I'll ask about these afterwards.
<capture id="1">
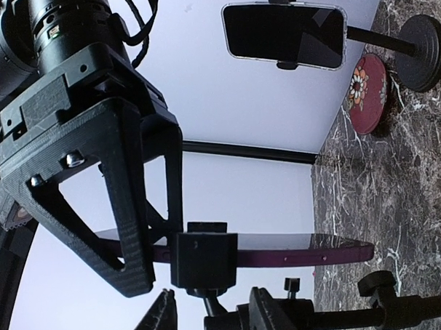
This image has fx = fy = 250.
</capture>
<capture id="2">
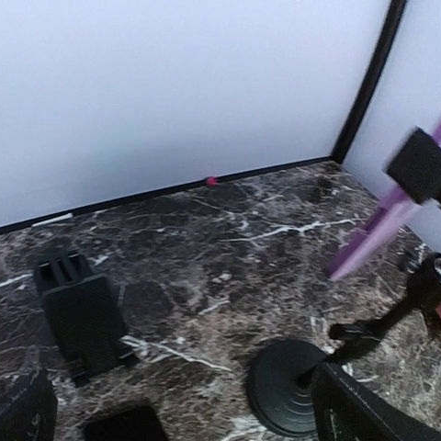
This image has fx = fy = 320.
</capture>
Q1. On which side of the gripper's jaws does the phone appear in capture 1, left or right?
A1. right

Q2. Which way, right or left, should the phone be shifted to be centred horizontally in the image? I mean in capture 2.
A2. right

